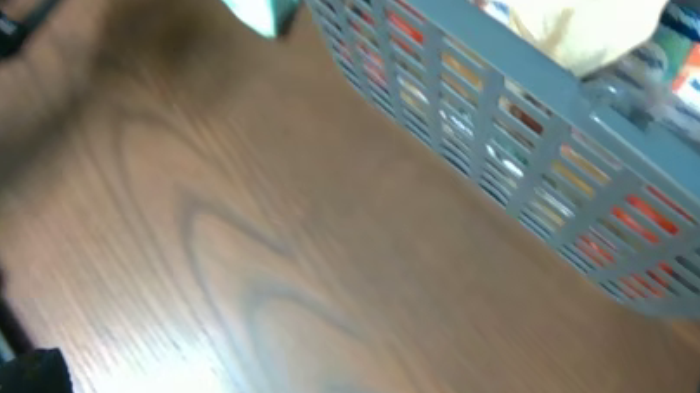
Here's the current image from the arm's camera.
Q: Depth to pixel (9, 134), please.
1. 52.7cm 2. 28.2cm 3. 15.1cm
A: 1
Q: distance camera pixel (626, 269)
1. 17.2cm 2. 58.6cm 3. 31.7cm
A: 3
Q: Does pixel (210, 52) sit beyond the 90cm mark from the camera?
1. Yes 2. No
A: 2
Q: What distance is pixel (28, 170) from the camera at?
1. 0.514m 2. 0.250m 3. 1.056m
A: 1
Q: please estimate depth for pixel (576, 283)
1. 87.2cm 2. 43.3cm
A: 2
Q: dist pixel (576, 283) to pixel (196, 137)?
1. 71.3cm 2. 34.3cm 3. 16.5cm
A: 2
